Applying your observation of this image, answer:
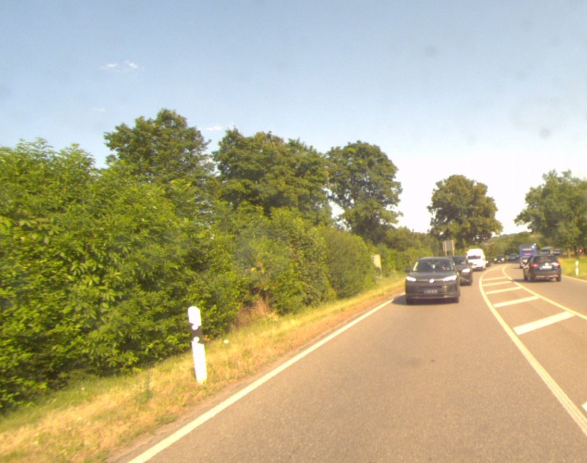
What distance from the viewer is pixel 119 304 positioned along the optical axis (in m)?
7.97

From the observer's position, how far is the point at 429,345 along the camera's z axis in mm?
8571

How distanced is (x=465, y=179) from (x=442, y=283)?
5854 cm

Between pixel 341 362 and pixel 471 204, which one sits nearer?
pixel 341 362

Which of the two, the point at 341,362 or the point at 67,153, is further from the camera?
the point at 67,153

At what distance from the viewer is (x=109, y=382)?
26.5 ft

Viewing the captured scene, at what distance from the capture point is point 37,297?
7330mm

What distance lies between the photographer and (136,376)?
8800 millimetres

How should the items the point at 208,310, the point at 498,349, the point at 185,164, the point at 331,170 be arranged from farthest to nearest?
the point at 331,170, the point at 185,164, the point at 208,310, the point at 498,349

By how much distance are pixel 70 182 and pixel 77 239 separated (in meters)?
1.05

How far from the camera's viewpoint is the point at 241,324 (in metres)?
13.4

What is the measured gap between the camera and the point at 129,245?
791 centimetres

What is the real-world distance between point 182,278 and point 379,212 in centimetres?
5022

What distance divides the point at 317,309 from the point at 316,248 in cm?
234

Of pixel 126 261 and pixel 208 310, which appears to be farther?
pixel 208 310

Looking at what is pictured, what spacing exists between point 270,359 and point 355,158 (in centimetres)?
5614

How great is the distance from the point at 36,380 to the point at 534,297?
14792 millimetres

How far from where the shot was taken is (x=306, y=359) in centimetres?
843

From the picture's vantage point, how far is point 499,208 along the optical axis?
70.6 m

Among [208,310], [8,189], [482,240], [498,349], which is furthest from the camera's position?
[482,240]

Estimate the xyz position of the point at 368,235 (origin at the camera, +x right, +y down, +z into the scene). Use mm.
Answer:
(9555, 414, 59113)

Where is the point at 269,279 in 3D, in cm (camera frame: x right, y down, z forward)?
(-51, 147, 1510)

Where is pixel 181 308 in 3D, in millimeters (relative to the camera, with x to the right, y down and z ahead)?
(-1786, 1377, 9295)
